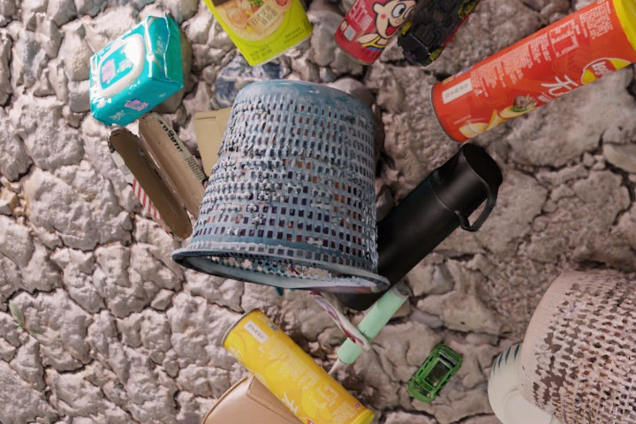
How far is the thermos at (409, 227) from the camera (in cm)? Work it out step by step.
Edge pixels: (342, 304), (496, 163)
Physical span across the view: about 23.7 cm
Apparent span = sqrt((496 - 342)^2 + (304 - 163)^2) = 209 px
Focal length: about 810 px
Distance = focal length * physical span / apparent span = 810 * 23.7 / 209 = 91.9 cm
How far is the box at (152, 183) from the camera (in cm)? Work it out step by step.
Edge pixels: (115, 127), (188, 236)
Physical span across the view: about 16.6 cm
Apparent span = sqrt((188 - 115)^2 + (236 - 127)^2) = 131 px
Distance = focal length * physical span / apparent span = 810 * 16.6 / 131 = 102.6 cm
